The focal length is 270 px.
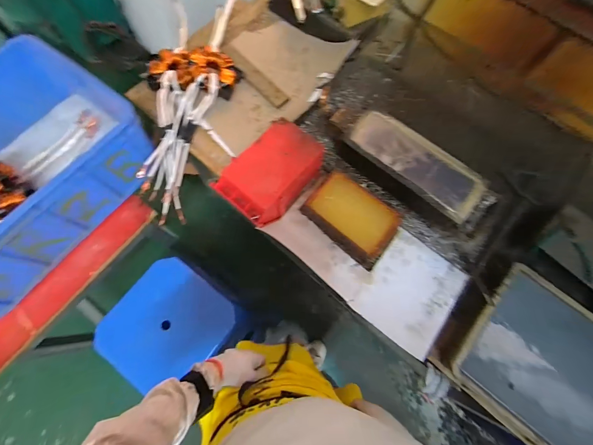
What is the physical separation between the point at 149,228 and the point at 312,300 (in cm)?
86.6

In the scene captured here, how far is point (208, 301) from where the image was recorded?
747 millimetres

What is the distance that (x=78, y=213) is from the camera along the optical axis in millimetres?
693

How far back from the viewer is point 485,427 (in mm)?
1304

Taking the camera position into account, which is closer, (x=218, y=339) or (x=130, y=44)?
(x=218, y=339)

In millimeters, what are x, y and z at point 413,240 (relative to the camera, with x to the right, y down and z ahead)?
(295, 44, 685)

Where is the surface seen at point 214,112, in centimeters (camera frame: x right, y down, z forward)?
(-25.0, -33.5, 83.0)

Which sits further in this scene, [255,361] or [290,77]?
[290,77]

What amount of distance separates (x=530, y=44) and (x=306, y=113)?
25.63 inches

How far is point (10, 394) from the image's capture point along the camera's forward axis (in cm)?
128.8

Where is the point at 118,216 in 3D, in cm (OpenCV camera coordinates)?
(-49.9, -1.7, 76.5)

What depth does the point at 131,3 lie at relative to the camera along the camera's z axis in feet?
4.410

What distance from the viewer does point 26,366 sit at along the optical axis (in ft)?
4.290

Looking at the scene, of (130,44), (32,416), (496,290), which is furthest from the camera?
(130,44)

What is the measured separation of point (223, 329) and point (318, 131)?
60.6cm

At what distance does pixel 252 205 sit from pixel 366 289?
0.328m

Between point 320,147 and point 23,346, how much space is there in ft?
2.884

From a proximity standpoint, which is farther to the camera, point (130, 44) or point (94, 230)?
point (130, 44)

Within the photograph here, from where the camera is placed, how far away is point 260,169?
23.58 inches

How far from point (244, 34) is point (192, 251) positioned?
1.005 metres

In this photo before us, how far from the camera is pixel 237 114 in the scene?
839 millimetres

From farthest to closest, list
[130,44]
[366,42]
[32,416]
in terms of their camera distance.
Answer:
1. [130,44]
2. [32,416]
3. [366,42]

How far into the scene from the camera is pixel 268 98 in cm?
85.1
